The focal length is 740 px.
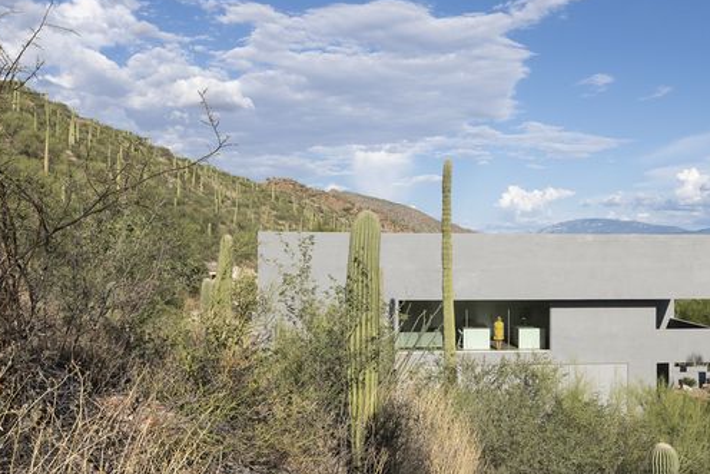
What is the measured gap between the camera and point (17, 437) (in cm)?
381

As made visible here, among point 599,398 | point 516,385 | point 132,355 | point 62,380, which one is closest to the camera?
point 62,380

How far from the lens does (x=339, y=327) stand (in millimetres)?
7097

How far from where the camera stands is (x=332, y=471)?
6.07m

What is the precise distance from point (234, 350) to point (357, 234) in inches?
85.9

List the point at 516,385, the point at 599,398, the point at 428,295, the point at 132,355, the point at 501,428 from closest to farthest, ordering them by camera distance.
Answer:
the point at 132,355, the point at 501,428, the point at 516,385, the point at 599,398, the point at 428,295

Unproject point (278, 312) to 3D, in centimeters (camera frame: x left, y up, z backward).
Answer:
(74, -79, -785)

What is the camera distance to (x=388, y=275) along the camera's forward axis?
1743 centimetres

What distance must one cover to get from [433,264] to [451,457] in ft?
33.8

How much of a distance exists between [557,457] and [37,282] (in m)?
5.48

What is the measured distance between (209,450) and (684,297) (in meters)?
15.4

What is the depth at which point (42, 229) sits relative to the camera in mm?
5103

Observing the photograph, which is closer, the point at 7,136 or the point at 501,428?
the point at 7,136

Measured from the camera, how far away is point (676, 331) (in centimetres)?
1787

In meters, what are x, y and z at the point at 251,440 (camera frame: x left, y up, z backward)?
(0.72, -1.49, -5.58)

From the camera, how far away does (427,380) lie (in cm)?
934

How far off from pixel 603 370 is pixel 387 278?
18.5ft

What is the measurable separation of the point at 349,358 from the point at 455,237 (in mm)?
10791

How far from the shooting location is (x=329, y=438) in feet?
20.6

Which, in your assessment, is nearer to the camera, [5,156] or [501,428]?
[5,156]

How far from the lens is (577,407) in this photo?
10.3m

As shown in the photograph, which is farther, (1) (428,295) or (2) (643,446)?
(1) (428,295)

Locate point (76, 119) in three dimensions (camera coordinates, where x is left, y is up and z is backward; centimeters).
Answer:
(1084, 465, -3229)
